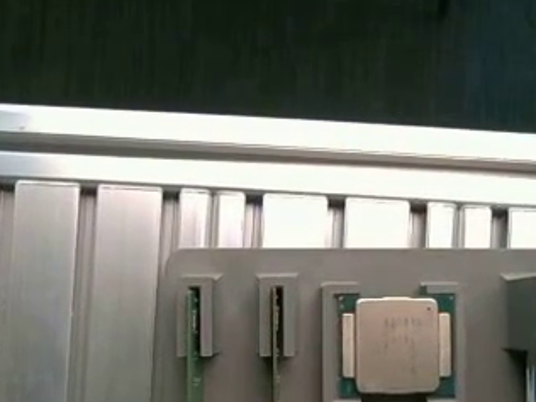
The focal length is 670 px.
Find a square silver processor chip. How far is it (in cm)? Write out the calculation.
Location: (399, 357)
Opposite edges: (396, 299), (396, 394)
Apparent size = 394 - 299 = 95 px
Real size ~ 4.3 cm
Distance from the camera = focal length * real size / apparent size = 670 * 4.3 / 95 = 30.3 cm
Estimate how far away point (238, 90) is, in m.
1.19
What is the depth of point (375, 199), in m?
0.33
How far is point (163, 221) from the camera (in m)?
0.33
